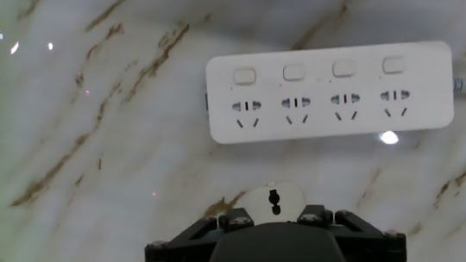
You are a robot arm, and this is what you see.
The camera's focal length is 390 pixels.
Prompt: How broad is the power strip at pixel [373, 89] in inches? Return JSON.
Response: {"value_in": 2.8}

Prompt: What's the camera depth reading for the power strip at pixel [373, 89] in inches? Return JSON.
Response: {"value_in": 12.9}

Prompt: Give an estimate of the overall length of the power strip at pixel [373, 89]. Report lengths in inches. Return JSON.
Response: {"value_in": 8.1}

